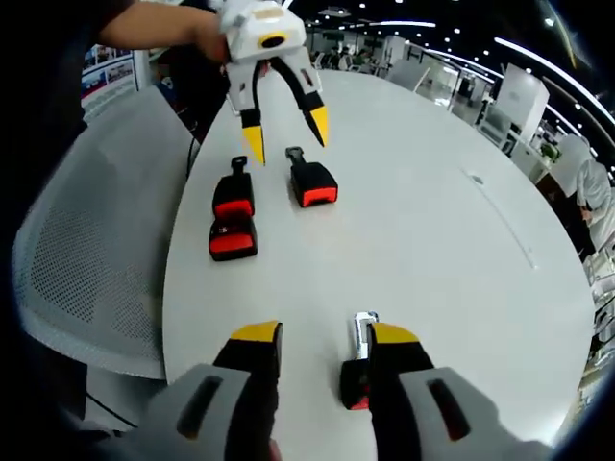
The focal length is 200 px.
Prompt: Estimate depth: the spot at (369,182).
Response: 30 cm.

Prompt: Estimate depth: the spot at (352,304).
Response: 19 cm.

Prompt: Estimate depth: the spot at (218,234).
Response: 19 cm.

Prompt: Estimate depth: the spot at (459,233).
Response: 25 cm.

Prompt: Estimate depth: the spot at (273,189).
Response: 28 cm.

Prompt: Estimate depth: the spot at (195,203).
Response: 26 cm.

